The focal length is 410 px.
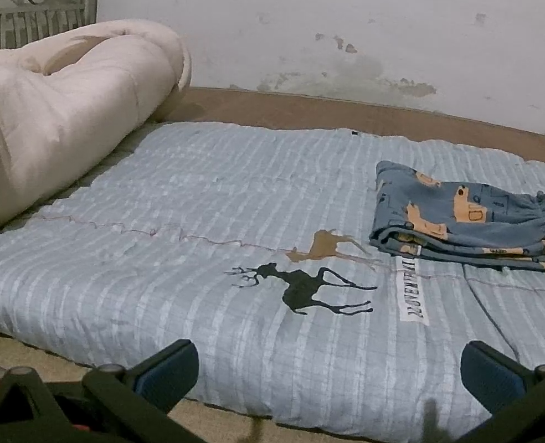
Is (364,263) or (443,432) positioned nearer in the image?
(443,432)

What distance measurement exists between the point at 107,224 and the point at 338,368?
321mm

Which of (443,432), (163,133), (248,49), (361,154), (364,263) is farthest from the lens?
(248,49)

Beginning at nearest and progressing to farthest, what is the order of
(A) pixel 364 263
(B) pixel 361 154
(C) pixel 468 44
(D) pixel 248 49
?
(A) pixel 364 263 → (B) pixel 361 154 → (C) pixel 468 44 → (D) pixel 248 49

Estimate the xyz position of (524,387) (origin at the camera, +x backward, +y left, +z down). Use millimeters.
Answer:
(-85, -64, 43)

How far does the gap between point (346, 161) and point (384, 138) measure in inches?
7.27

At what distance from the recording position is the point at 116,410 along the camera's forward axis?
0.252 feet

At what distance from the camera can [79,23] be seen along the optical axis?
165.2cm

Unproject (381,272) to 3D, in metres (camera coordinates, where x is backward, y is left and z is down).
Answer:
(-0.348, -0.095, 0.044)

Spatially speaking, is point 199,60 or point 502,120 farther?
point 199,60

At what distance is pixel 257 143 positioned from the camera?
72.9 cm

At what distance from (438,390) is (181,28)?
5.918ft

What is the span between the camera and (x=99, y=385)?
0.087 meters

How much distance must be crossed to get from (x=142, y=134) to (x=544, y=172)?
0.782 m

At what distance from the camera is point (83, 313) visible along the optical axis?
0.283m

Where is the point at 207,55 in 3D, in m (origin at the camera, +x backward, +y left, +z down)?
(-1.681, 0.297, -0.721)

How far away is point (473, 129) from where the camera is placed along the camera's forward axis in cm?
128.8

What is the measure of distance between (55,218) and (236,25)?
141.4 cm

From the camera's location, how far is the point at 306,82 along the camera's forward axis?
162.4cm

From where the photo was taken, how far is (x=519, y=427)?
6.1 centimetres

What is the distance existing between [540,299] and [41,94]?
0.653 meters

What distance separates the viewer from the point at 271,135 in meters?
0.776
